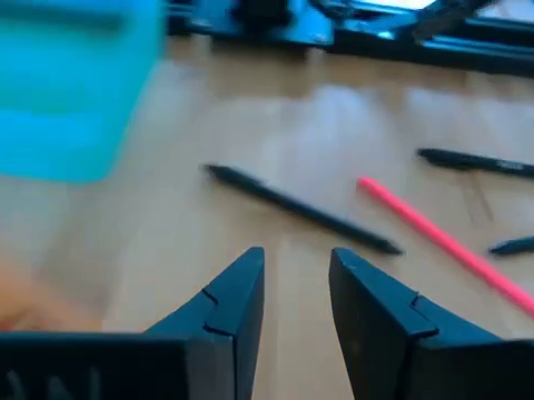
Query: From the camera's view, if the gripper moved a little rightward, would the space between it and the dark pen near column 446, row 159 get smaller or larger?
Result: Smaller.
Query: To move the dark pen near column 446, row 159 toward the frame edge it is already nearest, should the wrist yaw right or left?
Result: Left.
